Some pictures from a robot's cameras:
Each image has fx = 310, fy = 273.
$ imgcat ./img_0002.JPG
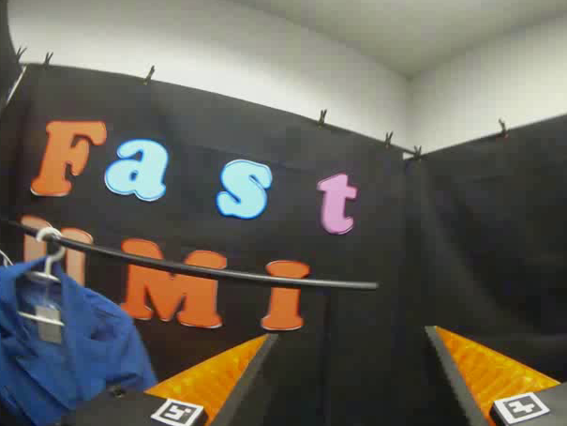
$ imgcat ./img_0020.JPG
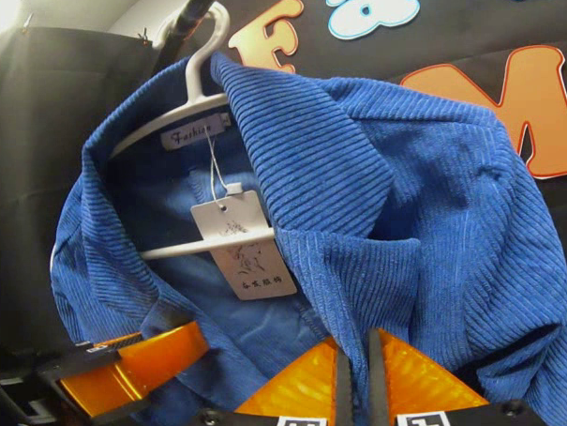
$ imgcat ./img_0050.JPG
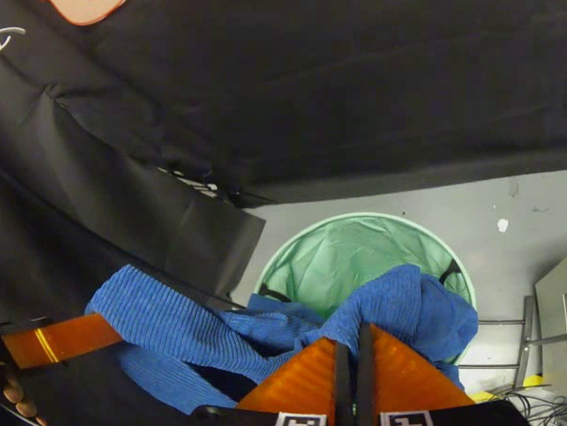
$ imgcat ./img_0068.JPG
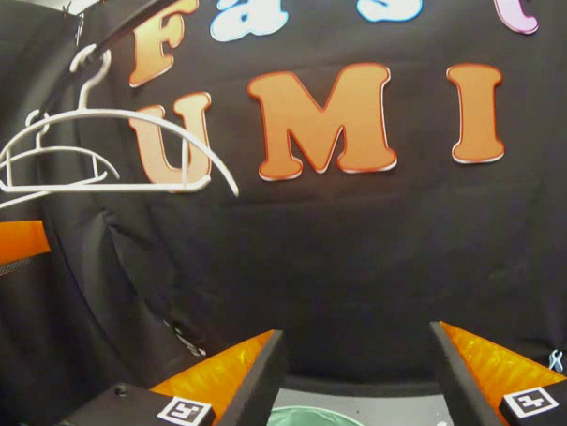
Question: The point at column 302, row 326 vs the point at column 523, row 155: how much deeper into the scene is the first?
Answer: 36.0 centimeters

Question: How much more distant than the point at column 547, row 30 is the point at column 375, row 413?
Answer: 44.4 centimeters

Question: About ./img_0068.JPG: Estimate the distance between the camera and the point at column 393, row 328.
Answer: 95.2 centimeters

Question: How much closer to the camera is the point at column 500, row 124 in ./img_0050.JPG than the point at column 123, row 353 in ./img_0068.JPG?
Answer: 17.6 centimeters

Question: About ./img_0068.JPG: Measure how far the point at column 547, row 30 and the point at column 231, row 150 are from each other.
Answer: 109.3 centimeters

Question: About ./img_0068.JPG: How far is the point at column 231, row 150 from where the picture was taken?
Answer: 80.1 centimeters

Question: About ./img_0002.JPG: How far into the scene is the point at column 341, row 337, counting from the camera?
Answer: 119.9 centimeters

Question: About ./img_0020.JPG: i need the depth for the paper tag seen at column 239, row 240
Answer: 19.0 centimeters

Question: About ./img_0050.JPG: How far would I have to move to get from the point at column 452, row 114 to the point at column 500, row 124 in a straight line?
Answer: 19.4 centimeters

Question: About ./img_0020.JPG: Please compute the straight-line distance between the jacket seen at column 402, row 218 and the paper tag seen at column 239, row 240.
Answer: 10.0 centimeters

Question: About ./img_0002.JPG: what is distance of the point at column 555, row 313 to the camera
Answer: 69.0 centimeters

